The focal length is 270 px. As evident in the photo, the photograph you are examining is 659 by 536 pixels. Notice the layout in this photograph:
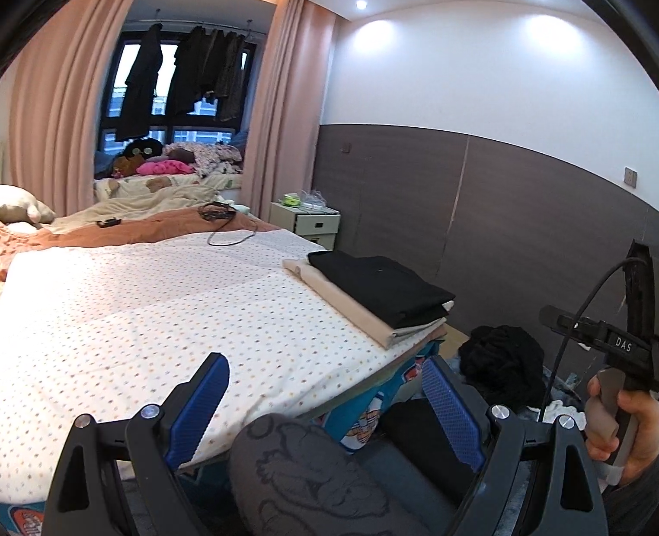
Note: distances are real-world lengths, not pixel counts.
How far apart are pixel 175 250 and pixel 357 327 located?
0.65 meters

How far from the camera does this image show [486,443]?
6.4 cm

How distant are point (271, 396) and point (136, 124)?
2210mm

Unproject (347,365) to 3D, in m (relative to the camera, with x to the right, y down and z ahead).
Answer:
(0.032, 0.171, 0.445)

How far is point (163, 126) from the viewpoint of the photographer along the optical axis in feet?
6.14

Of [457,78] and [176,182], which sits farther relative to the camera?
[176,182]

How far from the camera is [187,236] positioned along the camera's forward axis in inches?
36.28

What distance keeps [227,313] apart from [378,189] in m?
1.45

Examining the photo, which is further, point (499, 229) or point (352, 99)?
point (352, 99)

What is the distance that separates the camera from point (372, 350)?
0.49 m

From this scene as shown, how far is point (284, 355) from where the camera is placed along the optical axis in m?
0.43

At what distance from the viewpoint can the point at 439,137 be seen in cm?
132.3

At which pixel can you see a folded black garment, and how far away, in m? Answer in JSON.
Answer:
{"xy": [380, 284], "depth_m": 0.599}

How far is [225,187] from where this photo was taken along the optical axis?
5.926 feet

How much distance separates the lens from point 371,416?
1.643ft

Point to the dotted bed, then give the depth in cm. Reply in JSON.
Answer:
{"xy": [152, 303], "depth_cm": 49.2}

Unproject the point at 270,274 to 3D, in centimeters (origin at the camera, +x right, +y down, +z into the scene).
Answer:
(-16.6, 1.7, 72.9)

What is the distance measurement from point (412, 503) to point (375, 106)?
2043 millimetres

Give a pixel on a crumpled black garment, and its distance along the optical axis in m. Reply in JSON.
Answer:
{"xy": [501, 363], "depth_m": 0.849}

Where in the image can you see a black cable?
[218, 214]

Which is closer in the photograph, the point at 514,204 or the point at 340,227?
the point at 514,204
